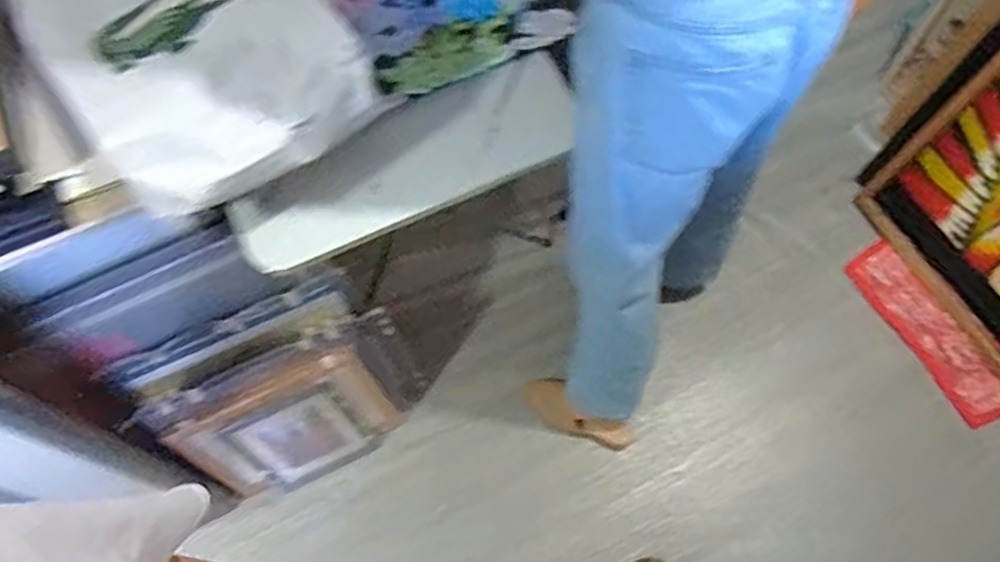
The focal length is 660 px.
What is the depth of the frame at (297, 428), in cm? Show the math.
Endpoints: (188, 462), (379, 383)
True size ≈ 40.4 cm
Apparent size = √((379 − 188)² + (462 − 383)²) = 207 px
Depth = focal length × true size / apparent size = 660 × 40.4 / 207 = 128.8 cm
